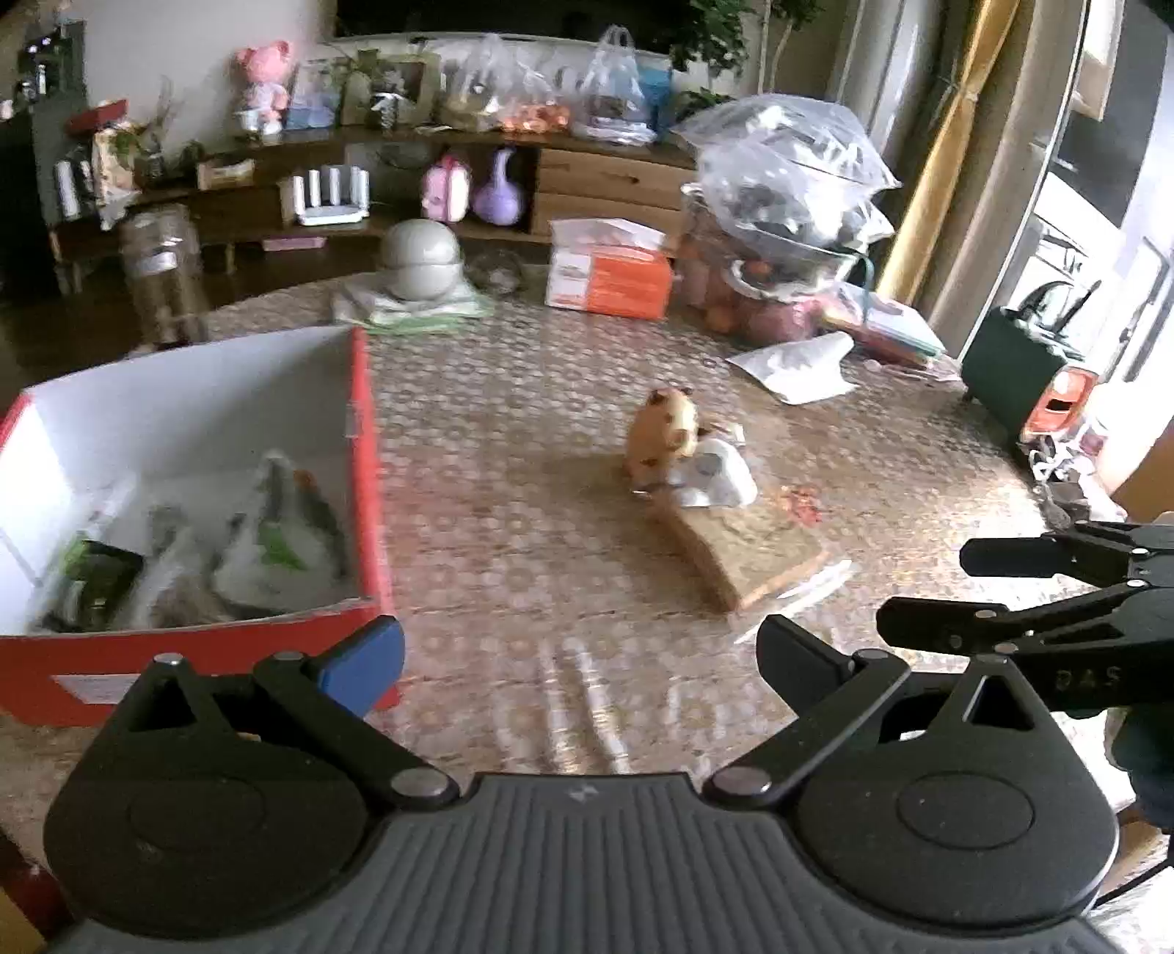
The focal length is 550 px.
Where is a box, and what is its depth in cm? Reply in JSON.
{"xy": [609, 266], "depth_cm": 55.5}
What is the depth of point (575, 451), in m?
0.429
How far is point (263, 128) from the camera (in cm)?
137.8
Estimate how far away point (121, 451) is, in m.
0.305
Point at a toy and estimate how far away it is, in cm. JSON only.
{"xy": [662, 435], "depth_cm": 37.1}
